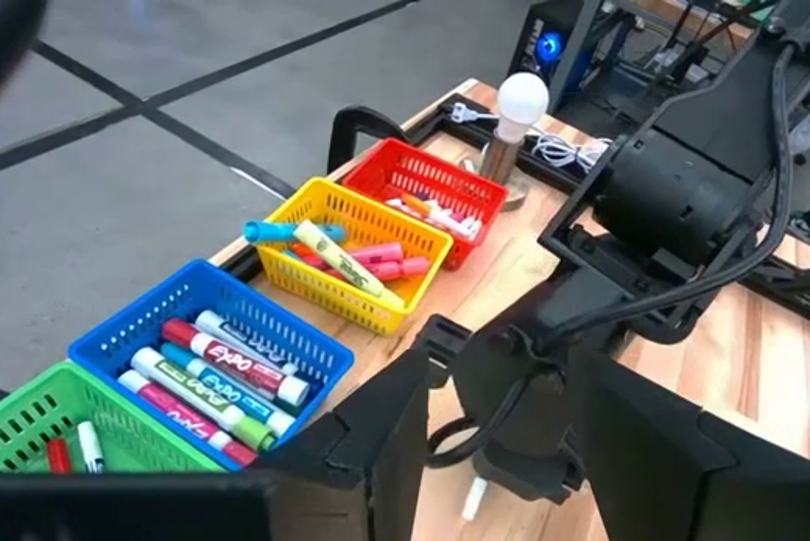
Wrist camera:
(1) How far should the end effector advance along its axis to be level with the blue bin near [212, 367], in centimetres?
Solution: The blue bin near [212, 367]: 23.7 centimetres.
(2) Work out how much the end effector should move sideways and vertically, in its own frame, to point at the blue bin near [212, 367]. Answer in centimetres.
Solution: The sideways and vertical offset from the gripper's axis to the blue bin near [212, 367] is 19.4 centimetres left and 13.1 centimetres down.
